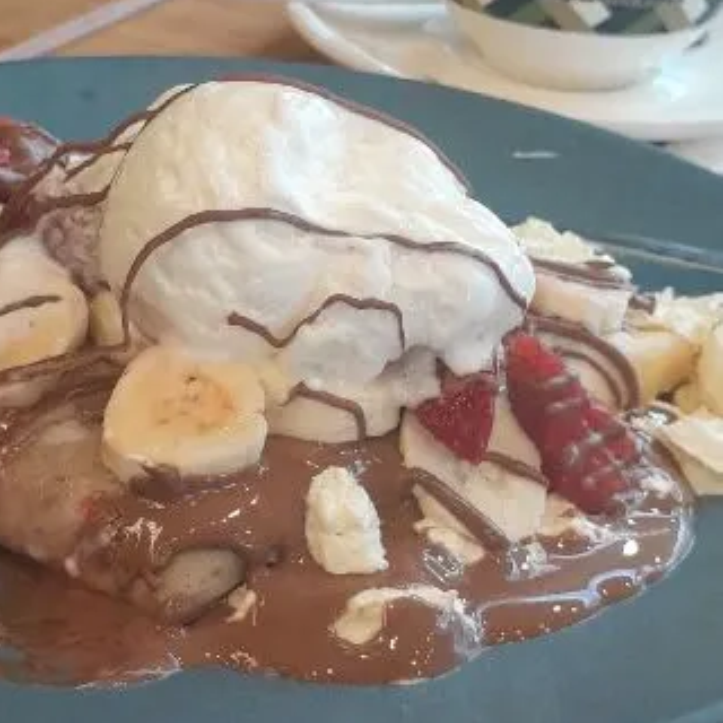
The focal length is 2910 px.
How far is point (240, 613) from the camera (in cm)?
52.5
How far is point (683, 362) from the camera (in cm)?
60.6
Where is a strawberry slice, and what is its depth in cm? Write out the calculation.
Pixel: (570, 428)
Edges: (511, 335), (620, 504)
Span in pixels = √((620 - 511)² + (504 - 335)²) = 201 px
Physical span ≈ 3.9 cm
Distance = focal length · physical span / span in pixels = 2910 · 3.9 / 201 = 56.5 cm
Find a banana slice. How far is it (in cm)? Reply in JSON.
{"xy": [7, 328], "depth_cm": 56.7}
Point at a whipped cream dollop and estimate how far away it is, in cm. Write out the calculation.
Pixel: (306, 240)
Edges: (116, 181), (523, 308)
Span in pixels = √((523 - 116)² + (308 - 181)²) = 426 px
Physical span ≈ 8.2 cm
Distance = focal length · physical span / span in pixels = 2910 · 8.2 / 426 = 56.0 cm
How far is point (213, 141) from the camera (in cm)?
56.9
